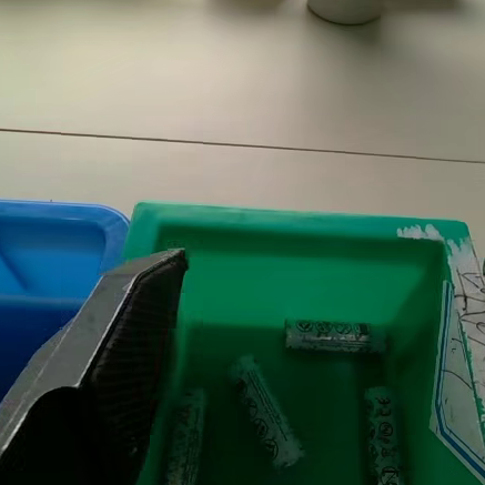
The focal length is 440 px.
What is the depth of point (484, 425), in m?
0.120
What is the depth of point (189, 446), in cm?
17.0
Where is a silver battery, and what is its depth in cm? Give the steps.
Pixel: (275, 434)
Opposite edges: (236, 361), (291, 464)
Size in the image = sqrt((291 - 236)^2 + (464 - 361)^2) = 117 px
Actual size ≈ 4.7 cm
Depth = focal length * actual size / size in the image = 440 * 4.7 / 117 = 17.7 cm
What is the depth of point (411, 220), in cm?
16.5
